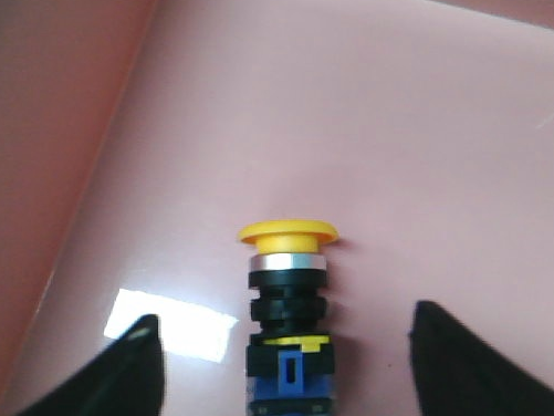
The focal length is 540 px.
In this picture, how far from the camera is the spot at column 310, row 307? 0.188 m.
From the camera's viewpoint, is the spot at column 211, row 375 closer in than the spot at column 310, row 352? No.
Does the camera see the button @ column 288, row 342 from a shorter distance than the spot at column 372, row 234? Yes.
In this picture, how far from the camera is the spot at column 64, row 162? Somewhere near 0.211 m.
How much more remote from the camera is the spot at column 426, row 104 than the spot at column 263, row 402? The gap is 0.067 m.
How far is the button @ column 288, row 342 from the spot at column 64, row 162? Close to 0.109 m.
